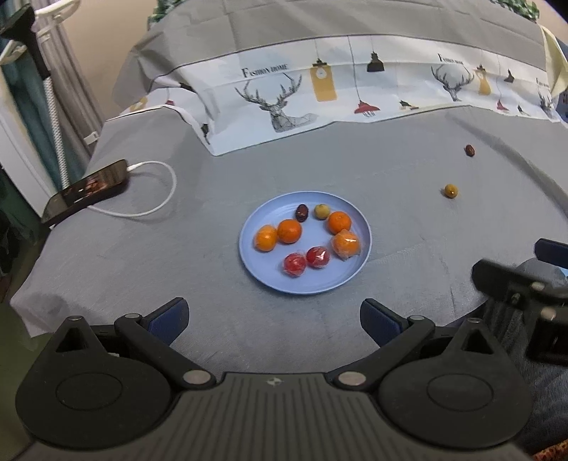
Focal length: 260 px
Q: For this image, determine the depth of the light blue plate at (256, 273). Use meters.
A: Its depth is about 0.365 m.
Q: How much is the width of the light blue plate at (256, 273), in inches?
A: About 7.8 in, judging by the image.
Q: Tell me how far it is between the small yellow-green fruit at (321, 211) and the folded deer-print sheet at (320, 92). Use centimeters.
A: I'd say 44.9 cm.
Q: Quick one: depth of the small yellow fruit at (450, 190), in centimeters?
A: Close to 41.6 cm.
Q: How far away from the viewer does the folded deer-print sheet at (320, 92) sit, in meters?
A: Maybe 0.671 m.
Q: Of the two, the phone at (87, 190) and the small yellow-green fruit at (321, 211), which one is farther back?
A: The small yellow-green fruit.
